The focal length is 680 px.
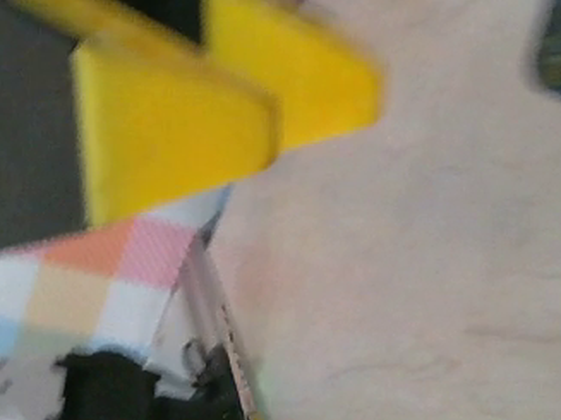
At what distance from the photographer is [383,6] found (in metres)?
0.514

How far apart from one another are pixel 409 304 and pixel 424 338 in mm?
27

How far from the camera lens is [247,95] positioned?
129 millimetres

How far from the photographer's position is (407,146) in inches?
16.87

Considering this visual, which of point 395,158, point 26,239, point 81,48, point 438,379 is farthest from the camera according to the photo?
point 395,158

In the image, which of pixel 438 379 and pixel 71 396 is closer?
pixel 438 379

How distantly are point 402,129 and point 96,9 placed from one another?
319 millimetres

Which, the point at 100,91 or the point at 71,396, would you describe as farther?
the point at 71,396

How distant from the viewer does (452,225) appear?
36.4cm

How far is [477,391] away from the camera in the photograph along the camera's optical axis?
31.2 centimetres

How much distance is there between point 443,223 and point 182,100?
27.0 centimetres

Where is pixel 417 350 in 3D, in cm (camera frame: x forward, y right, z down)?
(36.1, 7.3, 7.5)

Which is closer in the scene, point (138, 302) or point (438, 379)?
point (438, 379)

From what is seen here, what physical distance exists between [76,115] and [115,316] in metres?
0.736

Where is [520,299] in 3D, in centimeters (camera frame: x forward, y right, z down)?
(30.5, 10.8, 4.0)

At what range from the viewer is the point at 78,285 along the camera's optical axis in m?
0.796

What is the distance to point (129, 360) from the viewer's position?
502mm

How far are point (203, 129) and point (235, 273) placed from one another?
1.720 feet

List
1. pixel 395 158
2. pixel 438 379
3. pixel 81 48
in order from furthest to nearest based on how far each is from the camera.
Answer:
pixel 395 158 > pixel 438 379 > pixel 81 48

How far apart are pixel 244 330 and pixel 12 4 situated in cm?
48.6

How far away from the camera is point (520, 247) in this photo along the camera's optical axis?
0.314 meters

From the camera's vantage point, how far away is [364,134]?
1.592ft

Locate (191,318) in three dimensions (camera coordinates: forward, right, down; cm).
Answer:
(73.3, -9.8, 11.8)
